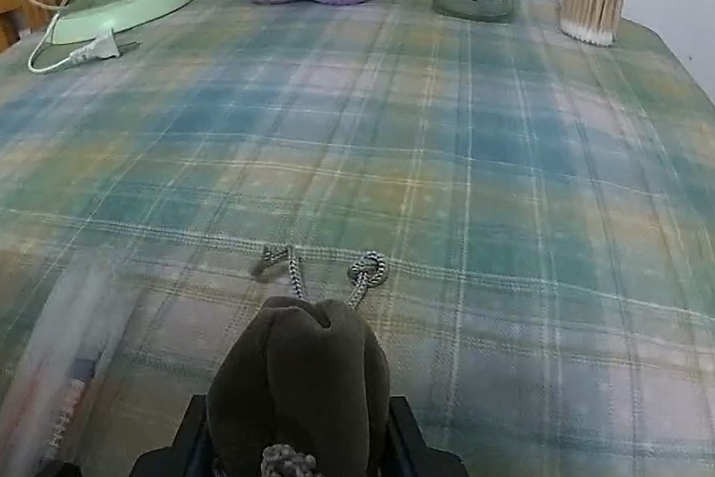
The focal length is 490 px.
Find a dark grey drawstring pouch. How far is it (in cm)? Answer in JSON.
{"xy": [299, 395], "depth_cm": 8.9}
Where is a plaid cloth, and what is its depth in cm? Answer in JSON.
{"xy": [596, 316], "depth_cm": 15.2}
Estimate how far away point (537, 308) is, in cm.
15.7
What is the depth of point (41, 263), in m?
0.20
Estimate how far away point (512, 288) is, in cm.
16.4
